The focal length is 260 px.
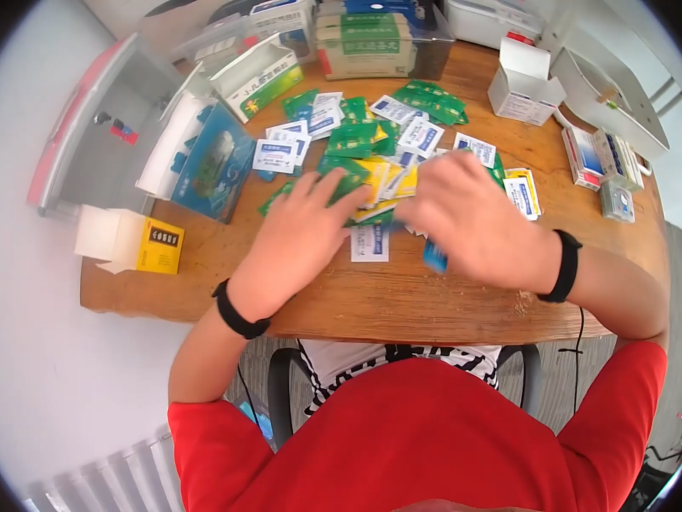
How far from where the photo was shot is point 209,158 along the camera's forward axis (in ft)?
0.96

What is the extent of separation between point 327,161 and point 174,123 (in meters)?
0.22

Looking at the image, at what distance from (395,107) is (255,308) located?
363mm

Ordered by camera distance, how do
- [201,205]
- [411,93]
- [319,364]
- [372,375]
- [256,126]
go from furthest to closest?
[319,364] → [372,375] → [256,126] → [411,93] → [201,205]

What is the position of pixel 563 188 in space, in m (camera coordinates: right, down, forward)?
(0.397, -0.124, 0.328)

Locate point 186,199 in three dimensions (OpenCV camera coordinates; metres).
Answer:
(-0.191, -0.071, 0.278)

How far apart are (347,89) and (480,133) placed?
242 millimetres

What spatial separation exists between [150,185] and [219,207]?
0.376 feet

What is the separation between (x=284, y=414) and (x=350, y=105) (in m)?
0.58

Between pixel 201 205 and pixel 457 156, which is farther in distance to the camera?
pixel 201 205

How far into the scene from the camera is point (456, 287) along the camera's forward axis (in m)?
0.33

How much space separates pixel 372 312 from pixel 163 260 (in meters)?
0.33

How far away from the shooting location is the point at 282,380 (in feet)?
1.57

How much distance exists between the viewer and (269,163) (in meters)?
0.37

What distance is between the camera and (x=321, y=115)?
1.191ft

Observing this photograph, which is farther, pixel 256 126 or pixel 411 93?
pixel 256 126

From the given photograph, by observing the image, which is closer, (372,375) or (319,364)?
(372,375)

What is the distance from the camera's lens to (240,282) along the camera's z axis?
25.2cm

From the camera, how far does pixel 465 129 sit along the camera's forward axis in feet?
1.17

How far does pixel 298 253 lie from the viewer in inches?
10.18

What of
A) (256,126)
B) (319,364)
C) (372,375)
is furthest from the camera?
(319,364)

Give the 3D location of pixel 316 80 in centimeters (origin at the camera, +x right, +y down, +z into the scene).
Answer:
(-4.6, -32.6, 40.5)

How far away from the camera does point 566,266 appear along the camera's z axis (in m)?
0.18
